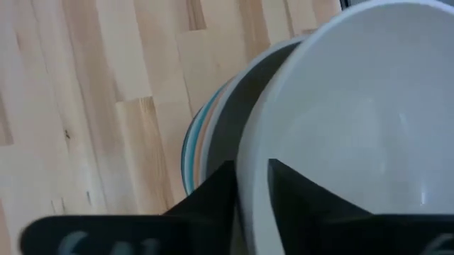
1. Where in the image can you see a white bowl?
(355, 106)
